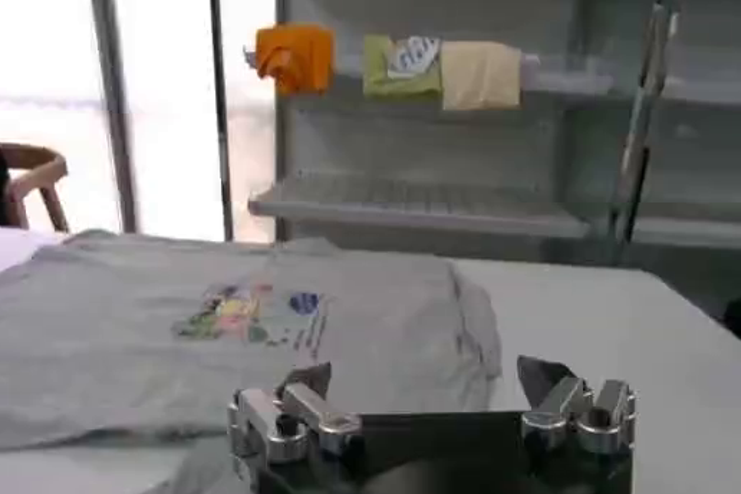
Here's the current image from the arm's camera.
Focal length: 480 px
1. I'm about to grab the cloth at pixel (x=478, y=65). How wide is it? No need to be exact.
Around 19 cm across.
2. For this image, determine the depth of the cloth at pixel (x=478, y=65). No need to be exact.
Around 113 cm.
